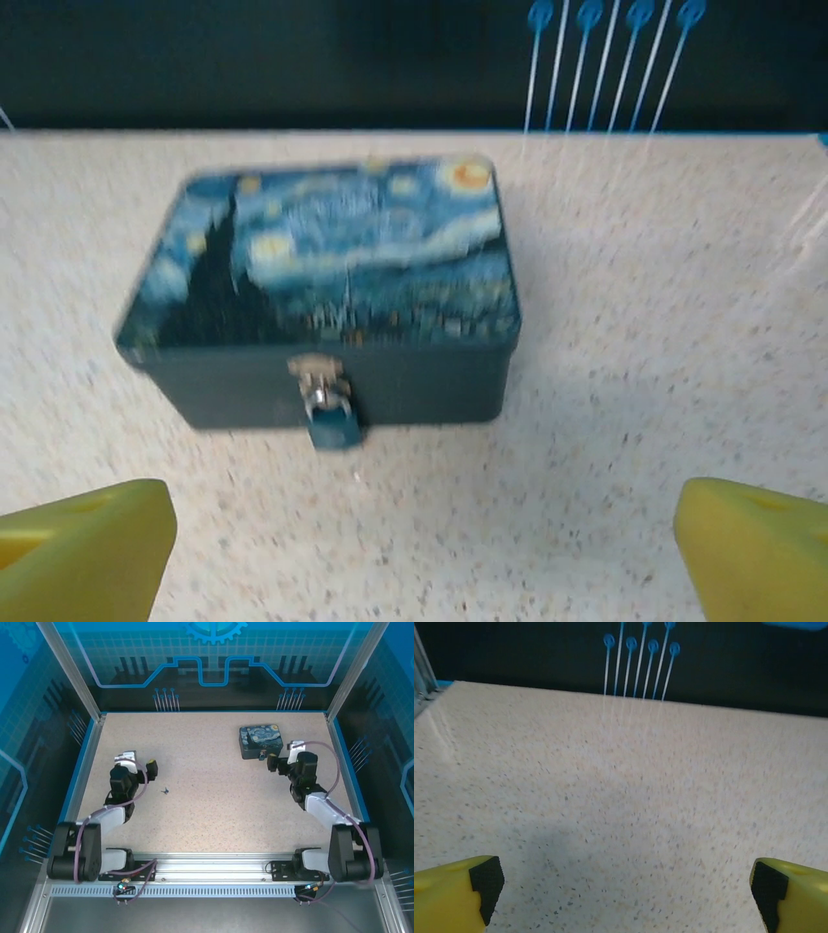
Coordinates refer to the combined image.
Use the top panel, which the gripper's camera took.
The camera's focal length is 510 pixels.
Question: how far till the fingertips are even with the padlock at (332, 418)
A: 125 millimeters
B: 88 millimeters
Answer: A

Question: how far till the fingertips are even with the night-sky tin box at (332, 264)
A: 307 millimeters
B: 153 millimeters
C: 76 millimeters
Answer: B

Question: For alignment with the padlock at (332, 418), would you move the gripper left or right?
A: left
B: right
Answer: A

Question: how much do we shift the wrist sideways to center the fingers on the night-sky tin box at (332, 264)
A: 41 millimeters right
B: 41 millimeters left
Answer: B

